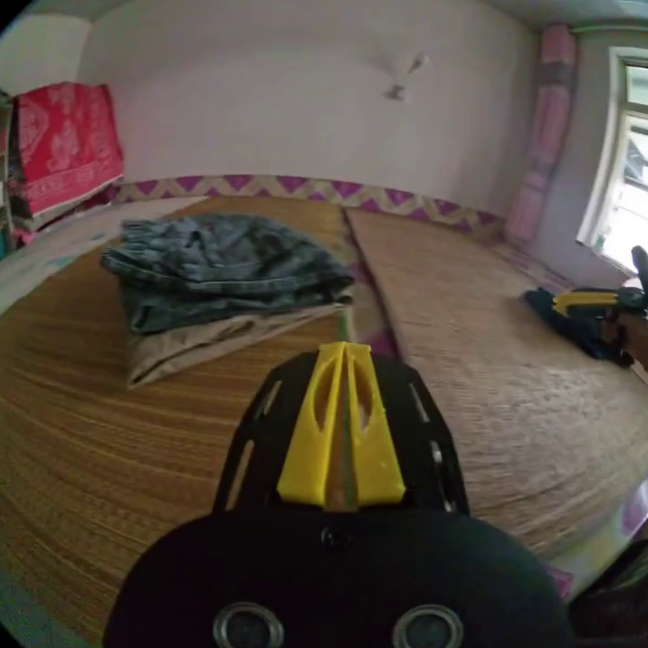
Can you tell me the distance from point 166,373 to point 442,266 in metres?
1.14

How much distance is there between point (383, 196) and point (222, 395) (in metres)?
2.38

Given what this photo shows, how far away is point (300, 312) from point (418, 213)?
2267 millimetres

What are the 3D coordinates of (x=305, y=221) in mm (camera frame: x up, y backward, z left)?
(608, -1454, 117)

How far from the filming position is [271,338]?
50.7 cm

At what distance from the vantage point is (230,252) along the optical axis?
53.1cm

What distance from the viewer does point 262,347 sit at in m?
0.48

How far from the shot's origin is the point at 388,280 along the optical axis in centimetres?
86.0

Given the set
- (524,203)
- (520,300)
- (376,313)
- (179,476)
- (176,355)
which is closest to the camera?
(179,476)

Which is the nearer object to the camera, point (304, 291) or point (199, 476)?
point (199, 476)

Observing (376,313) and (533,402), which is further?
(376,313)

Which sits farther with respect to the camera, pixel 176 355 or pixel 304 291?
pixel 304 291

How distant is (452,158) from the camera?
6.471ft

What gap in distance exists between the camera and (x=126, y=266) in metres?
0.34

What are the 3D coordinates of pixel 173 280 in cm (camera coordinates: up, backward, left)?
(7.3, -37.5, 24.4)

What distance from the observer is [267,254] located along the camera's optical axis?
546 mm

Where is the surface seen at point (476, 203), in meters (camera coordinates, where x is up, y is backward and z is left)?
(1.284, -2.183, -1.538)

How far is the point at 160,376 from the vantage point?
0.38 meters

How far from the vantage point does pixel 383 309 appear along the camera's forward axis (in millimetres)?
703

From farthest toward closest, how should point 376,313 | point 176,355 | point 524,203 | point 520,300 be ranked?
point 524,203 → point 520,300 → point 376,313 → point 176,355

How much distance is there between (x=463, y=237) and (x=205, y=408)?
2227 mm

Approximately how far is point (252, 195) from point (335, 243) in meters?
1.52

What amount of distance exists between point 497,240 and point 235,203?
8.184 feet
